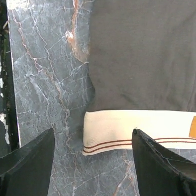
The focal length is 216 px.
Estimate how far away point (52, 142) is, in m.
0.138
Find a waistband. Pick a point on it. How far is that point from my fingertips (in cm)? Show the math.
Where the fingertips would meet: at (93, 133), depth ≈ 15.0 cm
Waistband: at (164, 131), depth ≈ 20.8 cm
Ahead = object depth - fingertip depth = 20.8 - 15.0 = 5.8 cm
Right of the fingertips ≈ 6.8 cm
Down from the fingertips ≈ 0.4 cm
Total distance = √(ahead² + right² + down²) = √(5.8² + 6.8² + 0.4²) = 8.9 cm
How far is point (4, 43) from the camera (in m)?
0.147
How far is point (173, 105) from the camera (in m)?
0.210
